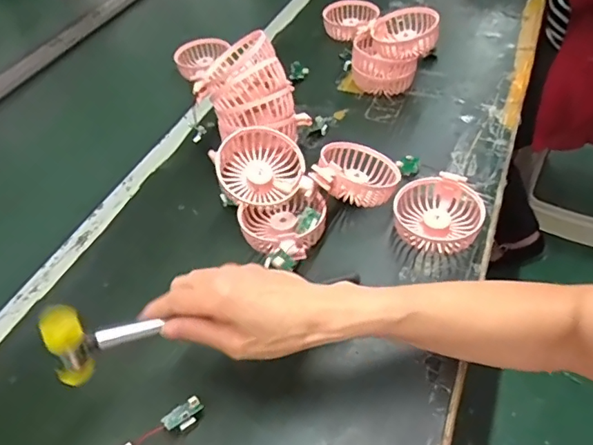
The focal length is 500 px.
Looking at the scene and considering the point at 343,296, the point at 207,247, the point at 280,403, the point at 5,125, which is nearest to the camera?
the point at 343,296

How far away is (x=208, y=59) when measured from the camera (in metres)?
0.817

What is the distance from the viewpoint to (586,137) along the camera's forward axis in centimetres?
100.9

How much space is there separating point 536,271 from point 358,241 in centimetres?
90.1

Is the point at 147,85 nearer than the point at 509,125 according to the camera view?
No

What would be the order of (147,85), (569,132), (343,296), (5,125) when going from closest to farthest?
(343,296)
(569,132)
(5,125)
(147,85)

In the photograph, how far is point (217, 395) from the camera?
40.5 centimetres

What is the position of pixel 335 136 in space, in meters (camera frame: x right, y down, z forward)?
(0.051, -0.111, 0.638)

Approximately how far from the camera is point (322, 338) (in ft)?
1.150

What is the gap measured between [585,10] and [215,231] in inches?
31.43

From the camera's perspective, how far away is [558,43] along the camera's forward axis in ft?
3.214

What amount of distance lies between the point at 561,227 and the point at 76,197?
1263 mm

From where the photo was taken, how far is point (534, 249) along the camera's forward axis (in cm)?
124.6

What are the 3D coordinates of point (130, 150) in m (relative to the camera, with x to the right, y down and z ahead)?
(-0.482, -0.208, 1.469)

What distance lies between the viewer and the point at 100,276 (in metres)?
0.502

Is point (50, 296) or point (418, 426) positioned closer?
point (418, 426)

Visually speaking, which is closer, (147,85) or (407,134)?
(407,134)

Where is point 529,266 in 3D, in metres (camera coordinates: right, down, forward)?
(0.594, 0.113, 1.241)

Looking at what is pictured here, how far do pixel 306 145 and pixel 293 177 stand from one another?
12.0cm

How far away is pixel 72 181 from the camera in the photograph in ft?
4.412

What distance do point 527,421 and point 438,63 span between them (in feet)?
2.466

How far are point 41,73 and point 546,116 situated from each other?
3.847ft

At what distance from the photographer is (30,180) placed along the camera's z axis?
1.285 meters
